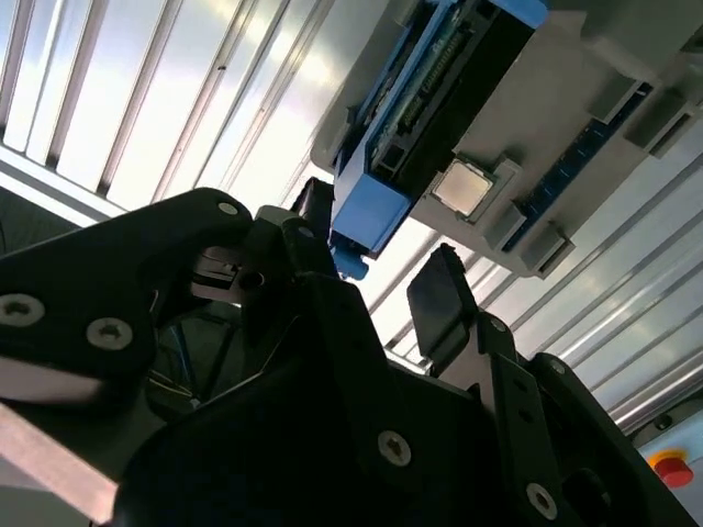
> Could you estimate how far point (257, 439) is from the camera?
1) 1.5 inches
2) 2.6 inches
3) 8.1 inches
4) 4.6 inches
2
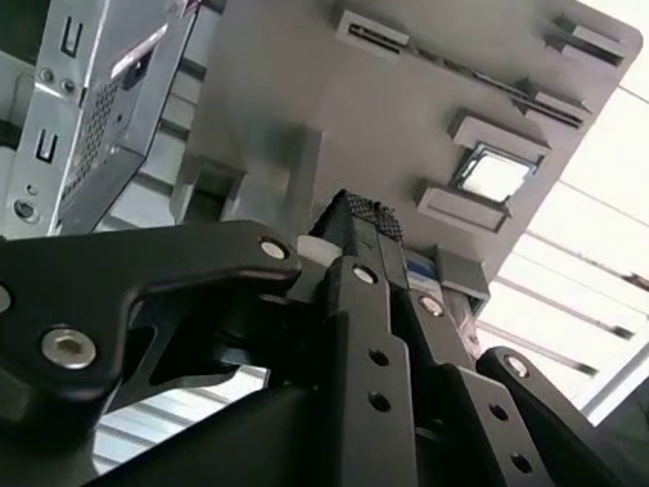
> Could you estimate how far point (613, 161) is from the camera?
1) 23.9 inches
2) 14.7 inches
2
